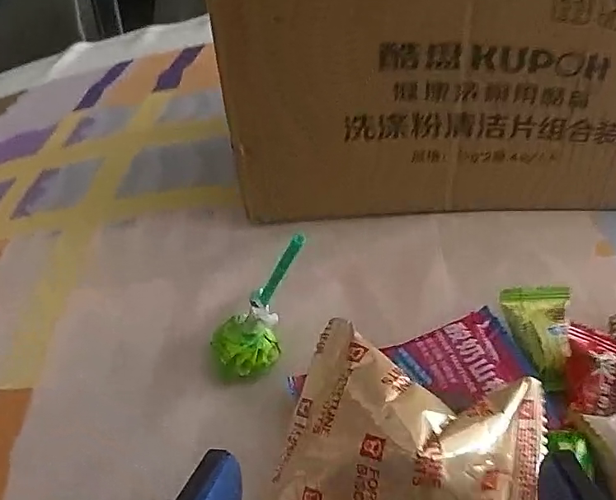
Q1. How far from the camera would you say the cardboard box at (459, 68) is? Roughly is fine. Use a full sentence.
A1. The camera is separated from the cardboard box at (459, 68) by 8 in.

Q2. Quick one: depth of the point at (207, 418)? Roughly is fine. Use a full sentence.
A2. Measured from the camera, the point at (207, 418) is 7 in away.

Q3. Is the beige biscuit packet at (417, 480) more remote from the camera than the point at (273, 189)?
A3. No

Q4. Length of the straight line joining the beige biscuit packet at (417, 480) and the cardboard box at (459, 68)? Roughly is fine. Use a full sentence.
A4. The segment joining the beige biscuit packet at (417, 480) and the cardboard box at (459, 68) has a length of 6 in.

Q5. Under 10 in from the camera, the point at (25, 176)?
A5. No

